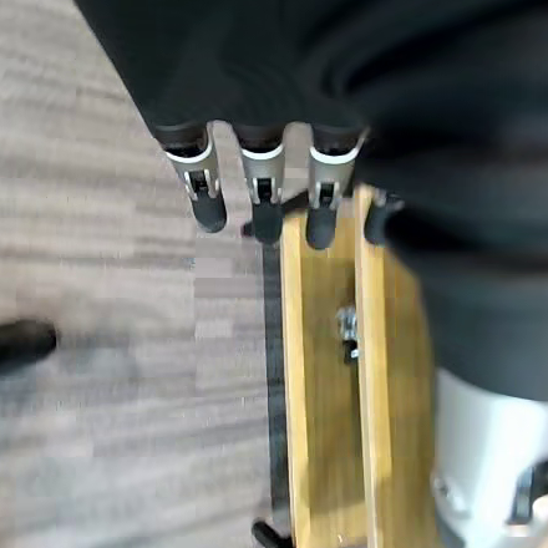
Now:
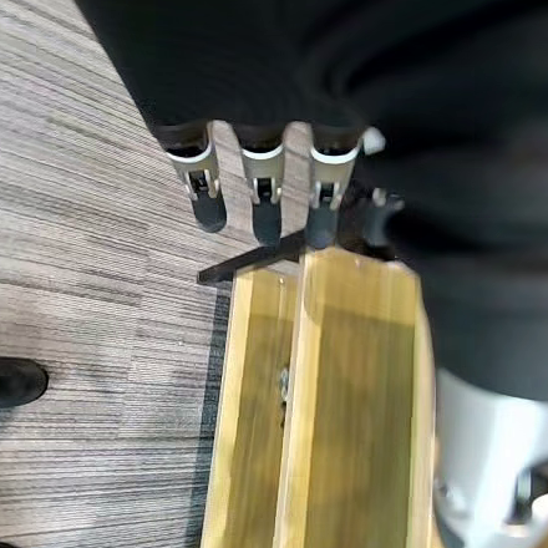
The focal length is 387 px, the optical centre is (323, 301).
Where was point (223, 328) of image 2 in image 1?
[274, 278]
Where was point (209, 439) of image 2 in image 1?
[277, 384]
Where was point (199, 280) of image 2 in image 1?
[244, 235]
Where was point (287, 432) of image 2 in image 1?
[362, 364]
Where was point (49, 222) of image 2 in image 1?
[98, 195]
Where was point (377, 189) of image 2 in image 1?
on the gripper
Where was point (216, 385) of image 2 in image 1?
[275, 334]
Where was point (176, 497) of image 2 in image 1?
[256, 438]
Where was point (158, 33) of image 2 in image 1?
on the gripper
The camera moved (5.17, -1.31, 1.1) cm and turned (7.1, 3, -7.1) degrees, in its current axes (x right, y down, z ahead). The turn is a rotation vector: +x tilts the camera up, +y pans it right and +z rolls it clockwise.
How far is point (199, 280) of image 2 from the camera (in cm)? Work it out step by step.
In image 1: (244, 235)
Lens distortion: small
With the camera's turn undone = (244, 235) rotated by (-7.1, -3, 7.1) degrees = (230, 273)
Disparity in x = 230 - 199 = 31 px
Pixels from centre = 230 - 323 = -93 px
Depth = (focal length × move right - pixels from centre × move ahead) / disparity = (387 × 5.17 - (-93) × 1.1) / 31 = (2000.79 - (-102.3)) / 31 = 2103.09 / 31 = 67.8 cm
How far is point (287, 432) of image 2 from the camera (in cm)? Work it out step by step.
In image 1: (362, 364)
Lens distortion: small
With the camera's turn undone = (362, 364) rotated by (-7.1, -3, 7.1) degrees = (331, 417)
Disparity in x = 331 - 287 = 44 px
Pixels from centre = 331 - 323 = 8 px
Depth = (focal length × move right - pixels from centre × move ahead) / disparity = (387 × 5.17 - 8 × 1.1) / 44 = (2000.79 - 8.8) / 44 = 1991.99 / 44 = 45.3 cm
